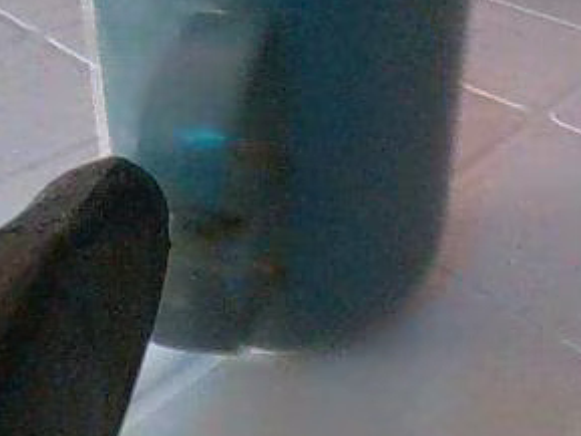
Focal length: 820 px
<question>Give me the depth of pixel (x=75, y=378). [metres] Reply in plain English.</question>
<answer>From the viewpoint of this photo, pixel (x=75, y=378) is 0.077 metres away.</answer>
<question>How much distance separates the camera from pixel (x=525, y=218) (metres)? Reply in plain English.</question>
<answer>Relative to the camera, pixel (x=525, y=218) sits at a depth of 0.223 metres.</answer>
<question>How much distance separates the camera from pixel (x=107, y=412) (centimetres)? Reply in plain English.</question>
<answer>Measured from the camera, pixel (x=107, y=412) is 8.6 centimetres away.</answer>
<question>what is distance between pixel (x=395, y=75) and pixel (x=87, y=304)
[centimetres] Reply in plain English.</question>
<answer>The vector from pixel (x=395, y=75) to pixel (x=87, y=304) has a length of 8.9 centimetres.</answer>
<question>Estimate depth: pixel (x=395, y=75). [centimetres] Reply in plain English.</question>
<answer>The camera sees pixel (x=395, y=75) at a depth of 15.2 centimetres.</answer>
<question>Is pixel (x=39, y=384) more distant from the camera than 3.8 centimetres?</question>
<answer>yep</answer>
